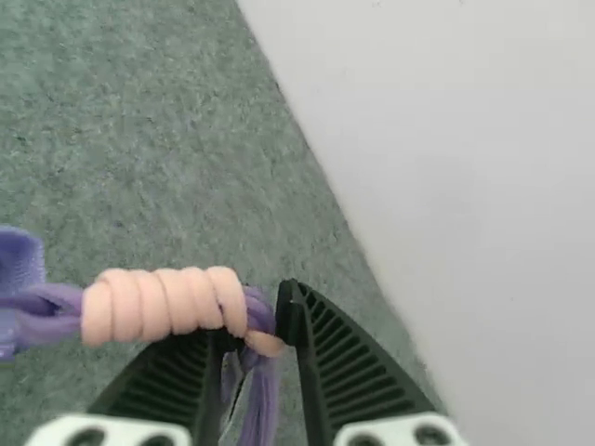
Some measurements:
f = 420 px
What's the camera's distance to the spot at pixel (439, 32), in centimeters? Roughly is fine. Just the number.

28

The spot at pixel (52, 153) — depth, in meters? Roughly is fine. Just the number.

0.27

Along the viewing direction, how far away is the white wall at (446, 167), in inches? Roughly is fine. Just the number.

13

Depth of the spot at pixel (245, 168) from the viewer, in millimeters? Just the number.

355

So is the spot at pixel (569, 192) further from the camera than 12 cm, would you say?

yes

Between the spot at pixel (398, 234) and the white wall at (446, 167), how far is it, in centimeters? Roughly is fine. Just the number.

9

